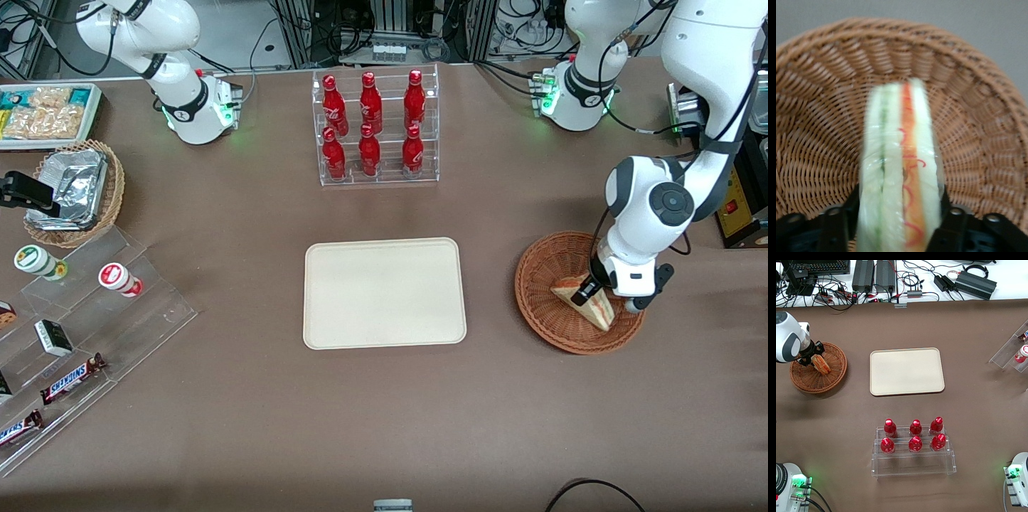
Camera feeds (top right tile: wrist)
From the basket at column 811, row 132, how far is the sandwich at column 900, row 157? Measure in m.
Somewhere around 0.124 meters.
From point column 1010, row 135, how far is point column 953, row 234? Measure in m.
Somewhere around 0.130 meters.
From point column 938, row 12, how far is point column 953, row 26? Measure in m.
Somewhere around 0.022 meters.
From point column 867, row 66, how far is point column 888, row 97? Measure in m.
Somewhere around 0.058 meters.
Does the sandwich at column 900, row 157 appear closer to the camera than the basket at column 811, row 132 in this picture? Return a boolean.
True
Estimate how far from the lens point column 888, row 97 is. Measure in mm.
That's 156 millimeters.
